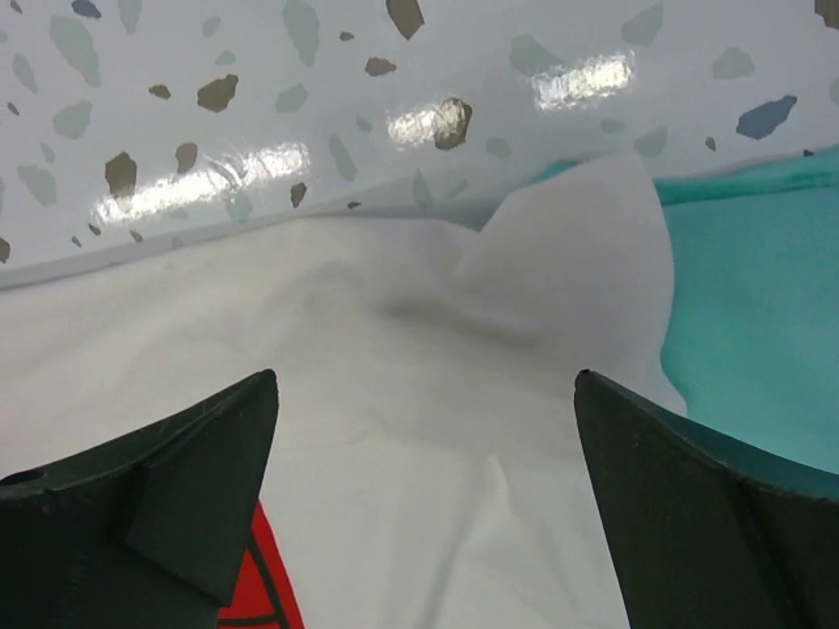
Work out how far the cloth @ x=426, y=343 is from the camera's viewpoint.
A. 137.7 cm B. 41.0 cm C. 75.2 cm D. 22.4 cm

D. 22.4 cm

